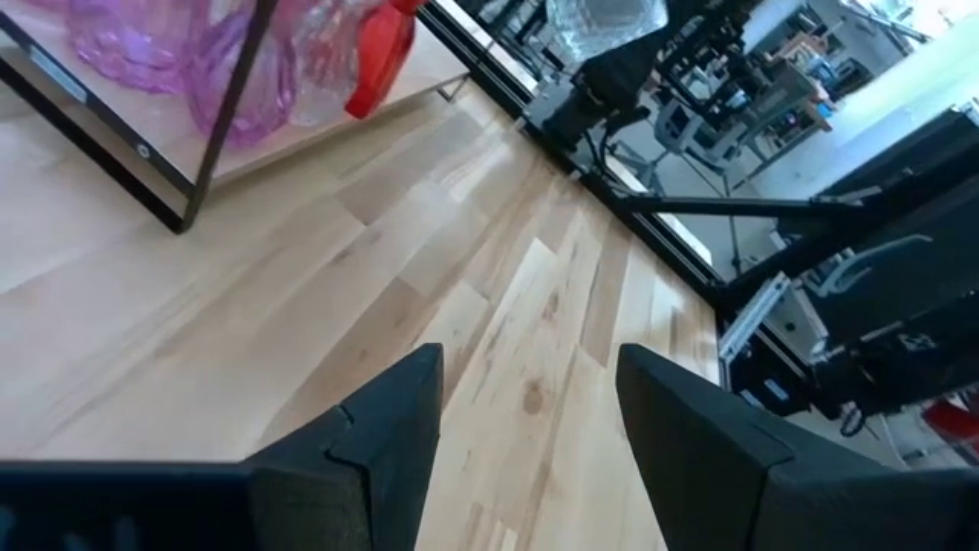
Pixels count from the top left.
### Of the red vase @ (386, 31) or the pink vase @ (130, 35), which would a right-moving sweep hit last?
the red vase

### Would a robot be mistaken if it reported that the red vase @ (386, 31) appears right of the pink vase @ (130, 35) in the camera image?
no

